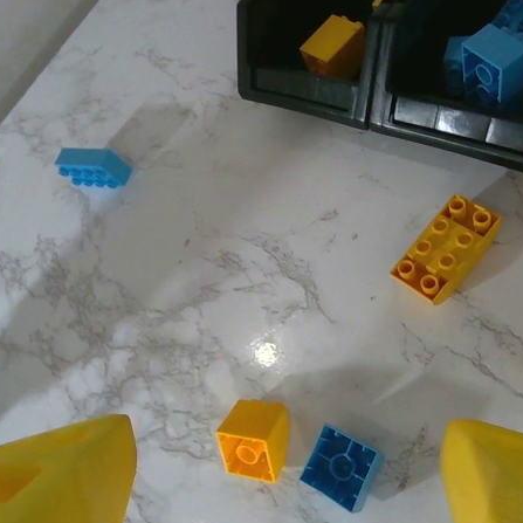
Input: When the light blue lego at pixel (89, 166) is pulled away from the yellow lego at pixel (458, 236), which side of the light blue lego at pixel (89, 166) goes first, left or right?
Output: left
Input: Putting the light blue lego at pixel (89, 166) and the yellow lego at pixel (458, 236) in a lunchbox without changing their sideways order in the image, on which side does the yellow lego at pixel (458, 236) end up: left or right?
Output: right
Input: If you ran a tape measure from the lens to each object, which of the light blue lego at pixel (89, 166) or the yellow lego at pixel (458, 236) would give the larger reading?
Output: the light blue lego
